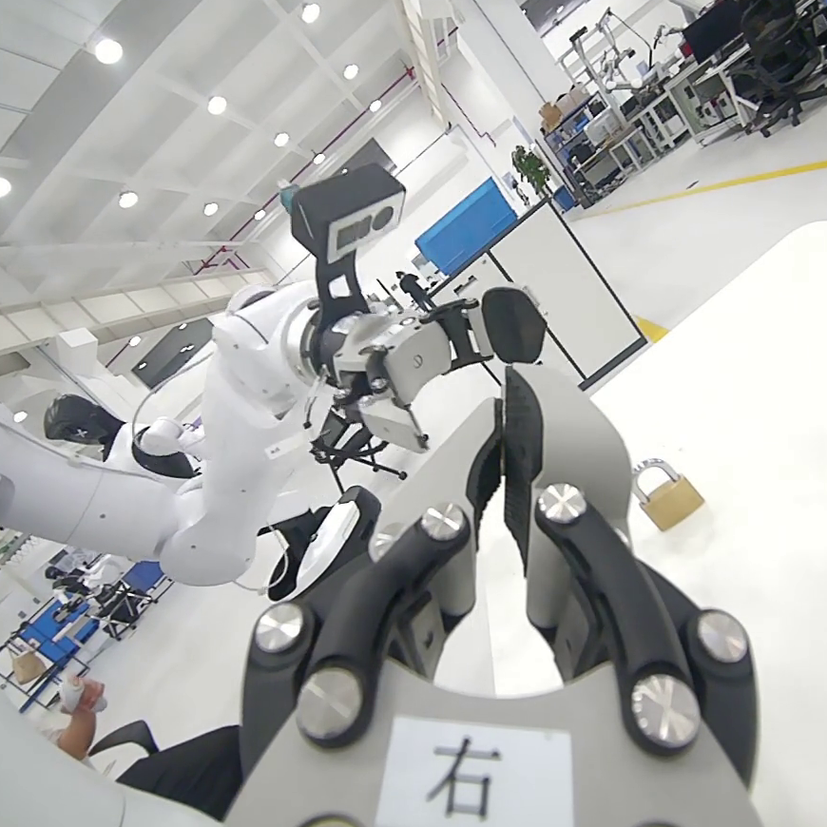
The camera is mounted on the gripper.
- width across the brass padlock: 41 mm
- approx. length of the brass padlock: 61 mm
